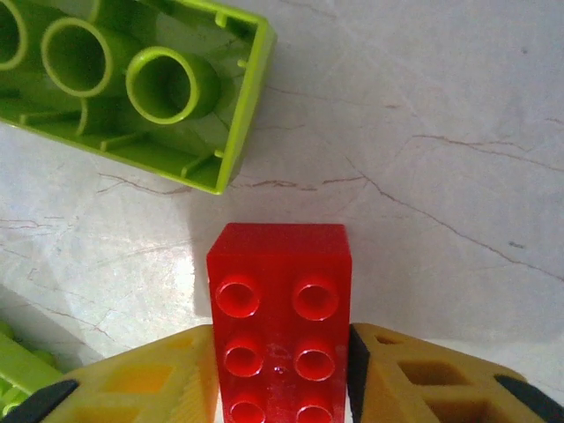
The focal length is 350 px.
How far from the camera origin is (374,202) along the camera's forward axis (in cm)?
8.7

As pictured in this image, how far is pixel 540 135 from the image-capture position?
78 millimetres

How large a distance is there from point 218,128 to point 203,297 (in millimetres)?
49

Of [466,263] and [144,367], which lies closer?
[144,367]

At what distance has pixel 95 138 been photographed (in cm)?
7.3

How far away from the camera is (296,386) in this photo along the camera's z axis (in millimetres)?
86

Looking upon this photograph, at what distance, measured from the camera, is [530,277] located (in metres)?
0.089

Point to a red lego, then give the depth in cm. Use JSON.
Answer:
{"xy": [280, 273], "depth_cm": 7.7}

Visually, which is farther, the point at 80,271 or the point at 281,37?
the point at 80,271

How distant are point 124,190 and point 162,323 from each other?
43 millimetres

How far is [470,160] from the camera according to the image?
81 millimetres

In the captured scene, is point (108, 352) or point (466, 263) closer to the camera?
point (466, 263)

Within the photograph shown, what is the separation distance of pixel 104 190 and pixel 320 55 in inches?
2.58

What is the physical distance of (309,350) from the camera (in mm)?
78

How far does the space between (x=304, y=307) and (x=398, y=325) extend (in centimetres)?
3.7

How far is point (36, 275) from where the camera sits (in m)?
0.105

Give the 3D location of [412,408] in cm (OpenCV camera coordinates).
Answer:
(2.1, 3.1, 5.4)

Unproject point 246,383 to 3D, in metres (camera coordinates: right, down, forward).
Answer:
(-0.008, 0.043, 0.086)
